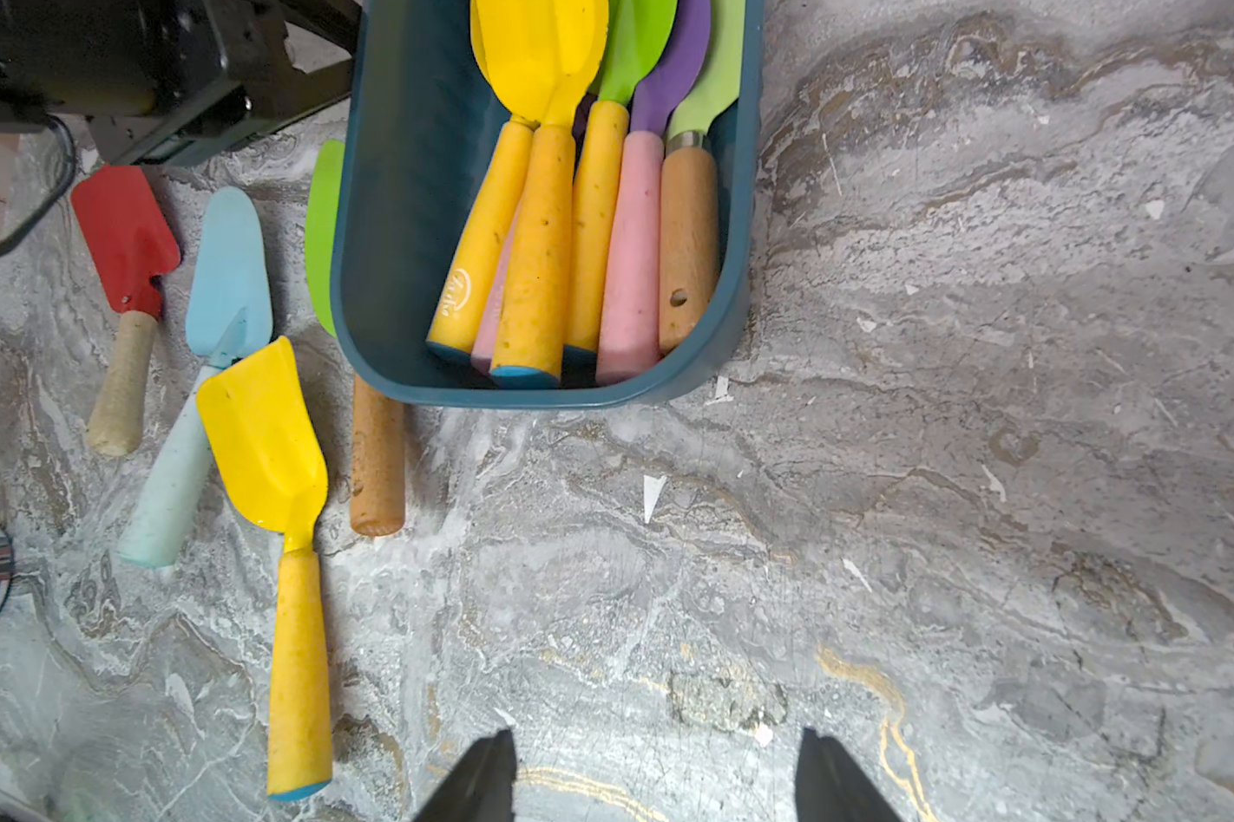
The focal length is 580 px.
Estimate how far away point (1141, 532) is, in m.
0.18
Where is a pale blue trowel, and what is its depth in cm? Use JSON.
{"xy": [227, 318], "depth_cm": 33.6}
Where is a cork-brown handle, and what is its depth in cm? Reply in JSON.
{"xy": [690, 166], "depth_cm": 21.2}
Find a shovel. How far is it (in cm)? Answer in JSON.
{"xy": [251, 401], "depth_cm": 30.0}
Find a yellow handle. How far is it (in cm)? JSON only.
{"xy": [303, 752], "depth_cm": 25.6}
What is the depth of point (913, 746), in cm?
20.0
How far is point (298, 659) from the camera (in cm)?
27.0
